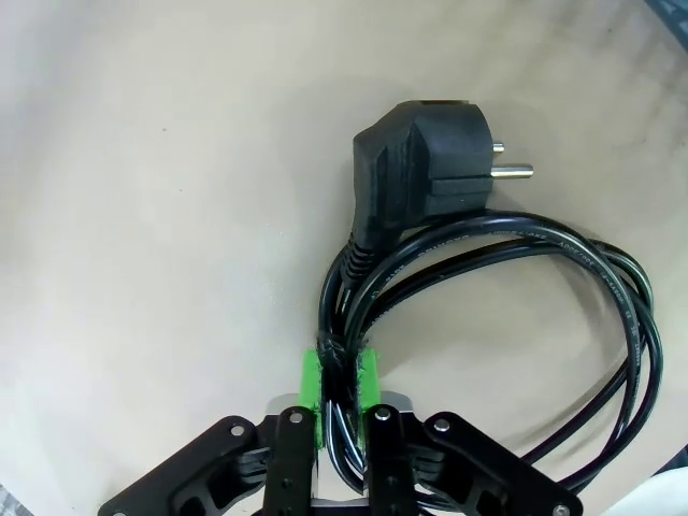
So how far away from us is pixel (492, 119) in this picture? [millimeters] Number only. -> 123
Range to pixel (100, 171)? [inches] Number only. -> 5.9
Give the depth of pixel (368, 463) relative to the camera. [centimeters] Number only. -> 8.5
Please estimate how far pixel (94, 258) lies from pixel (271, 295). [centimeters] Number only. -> 9.7
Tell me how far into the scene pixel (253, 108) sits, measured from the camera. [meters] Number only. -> 0.133
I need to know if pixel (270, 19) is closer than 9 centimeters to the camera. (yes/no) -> No
